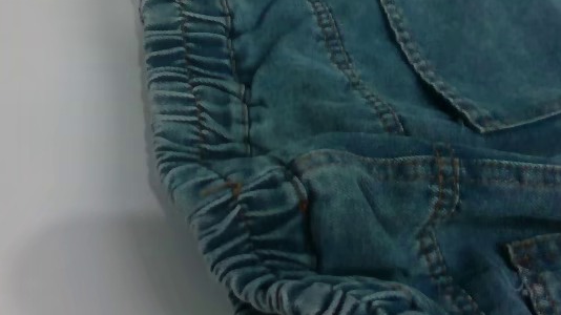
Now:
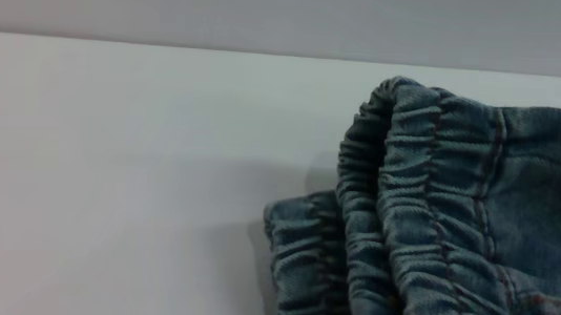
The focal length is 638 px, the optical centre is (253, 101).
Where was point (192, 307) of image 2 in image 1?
[110, 43]
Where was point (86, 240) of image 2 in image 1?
[23, 5]
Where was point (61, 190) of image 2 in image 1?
out of view
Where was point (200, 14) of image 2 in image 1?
out of view
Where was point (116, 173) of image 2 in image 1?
out of view
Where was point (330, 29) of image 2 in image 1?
out of view
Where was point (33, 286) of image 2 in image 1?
out of view
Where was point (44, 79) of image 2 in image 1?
out of view
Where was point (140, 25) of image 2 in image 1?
out of view
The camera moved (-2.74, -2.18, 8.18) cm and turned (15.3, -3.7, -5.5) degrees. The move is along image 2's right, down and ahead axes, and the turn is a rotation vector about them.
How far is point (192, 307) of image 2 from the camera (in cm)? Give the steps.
Same point in image 1: (110, 43)
Lens distortion: small
With the camera's turn undone = (110, 43) rotated by (-15.3, 3.7, 5.5) degrees = (150, 203)
Shift in y = 203 - 307 = -104 px
Pixels from centre = 203 - 101 = 102 px
Depth = (focal length * move down - pixels from centre * move ahead) / shift = (638 * (-2.18) - 102 * 8.18) / (-104) = (-1390.84 - 834.36) / (-104) = -2225.2 / (-104) = 21.4 cm
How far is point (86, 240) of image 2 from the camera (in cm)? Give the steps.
Same point in image 1: (23, 5)
Lens distortion: small
With the camera's turn undone = (23, 5) rotated by (-15.3, 3.7, 5.5) degrees = (72, 157)
Shift in y = 157 - 240 = -83 px
Pixels from centre = 157 - 101 = 56 px
Depth = (focal length * move down - pixels from centre * move ahead) / shift = (638 * (-2.18) - 56 * 8.18) / (-83) = (-1390.84 - 458.08) / (-83) = -1848.92 / (-83) = 22.3 cm
